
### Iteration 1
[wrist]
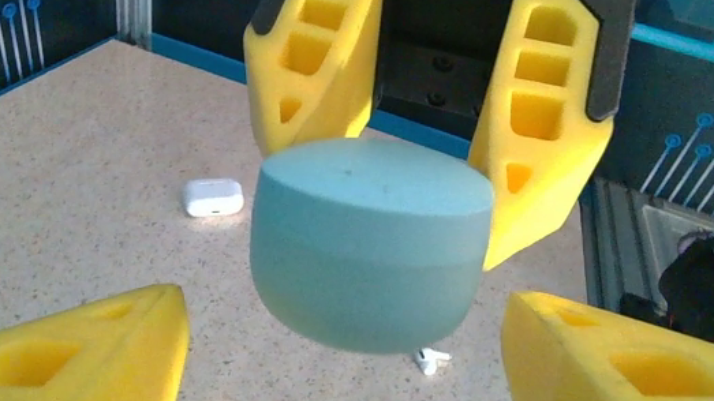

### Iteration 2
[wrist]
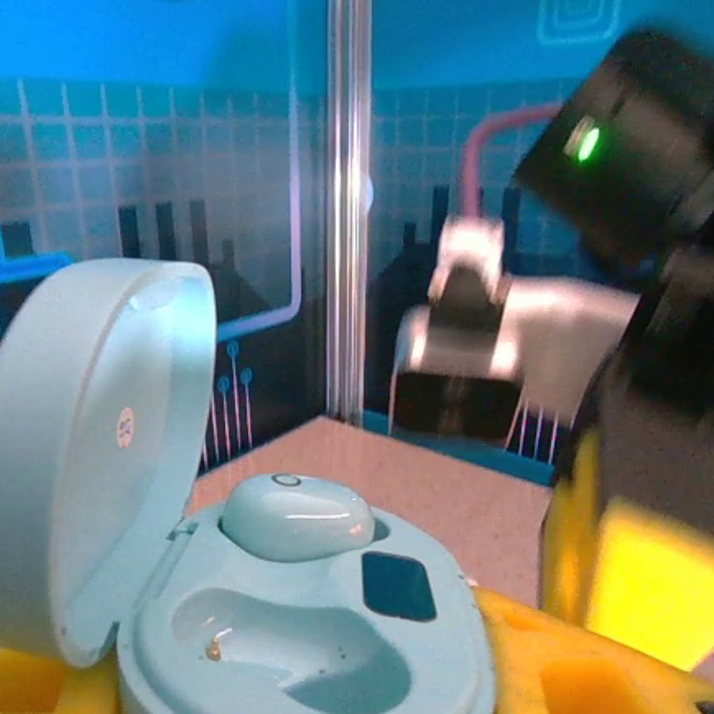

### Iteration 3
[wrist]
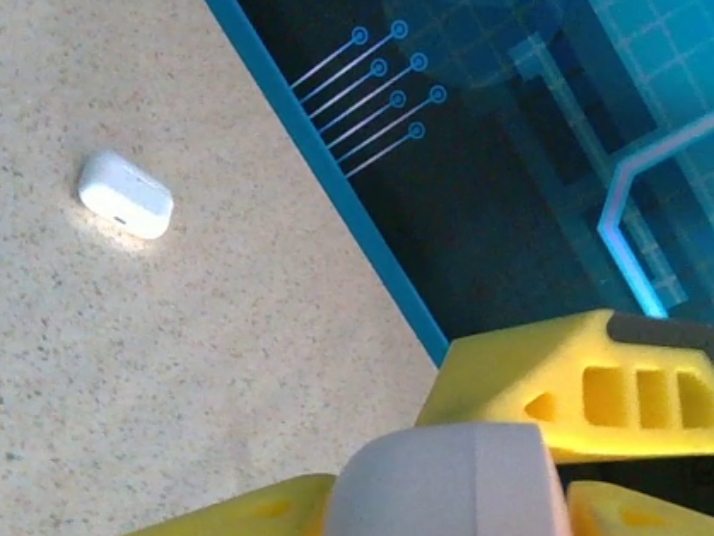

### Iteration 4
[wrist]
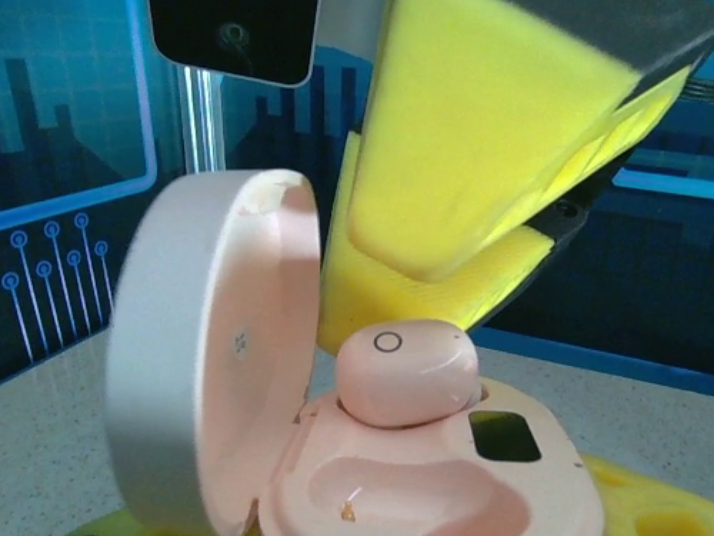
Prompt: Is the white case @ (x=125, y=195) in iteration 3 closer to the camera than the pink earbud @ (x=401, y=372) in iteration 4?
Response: nope

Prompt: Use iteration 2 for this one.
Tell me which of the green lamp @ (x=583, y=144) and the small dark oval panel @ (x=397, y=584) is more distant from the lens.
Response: the green lamp

